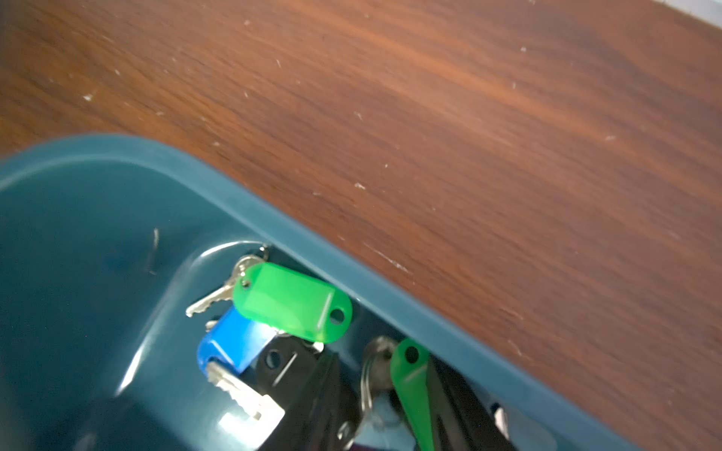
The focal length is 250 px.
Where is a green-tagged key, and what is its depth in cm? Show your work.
Location: (279, 298)
Edge pixels: (236, 282), (350, 323)
Size in pixels = √((350 - 236)² + (323 - 282)²) = 121 px
True size ≈ 5.2 cm
Distance = focal length · true size / size in pixels = 250 · 5.2 / 121 = 10.7 cm
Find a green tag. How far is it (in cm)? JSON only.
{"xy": [410, 359], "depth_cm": 9.9}
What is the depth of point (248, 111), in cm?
13.3
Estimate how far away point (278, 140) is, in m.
0.13
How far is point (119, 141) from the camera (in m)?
0.06
